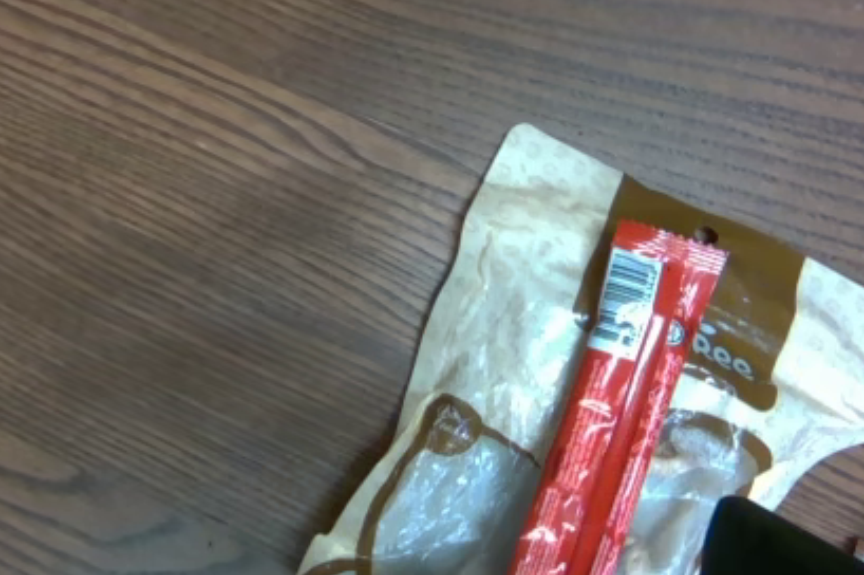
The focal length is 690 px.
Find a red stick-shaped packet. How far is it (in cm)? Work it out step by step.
Position in the image: (664, 269)
Opposite edges: (555, 446), (645, 476)
Size in pixels = sqrt((645 - 555)^2 + (476 - 446)^2) = 95 px
True size ≈ 2.7 cm
Depth = focal length * true size / size in pixels = 690 * 2.7 / 95 = 19.6 cm
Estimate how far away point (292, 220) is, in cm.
25.5
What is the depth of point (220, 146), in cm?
25.8
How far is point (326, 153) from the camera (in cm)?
25.5
